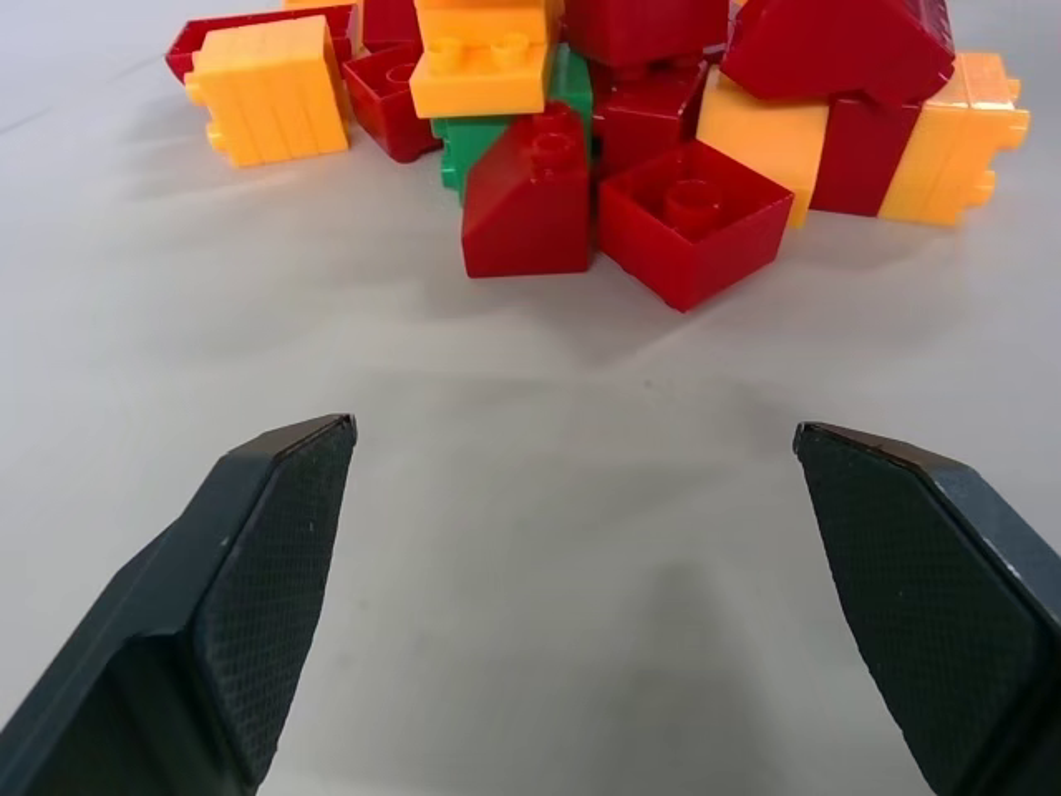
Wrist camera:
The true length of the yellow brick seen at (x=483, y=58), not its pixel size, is 1.4 in.
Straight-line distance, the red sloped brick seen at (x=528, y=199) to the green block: 1.3 in.
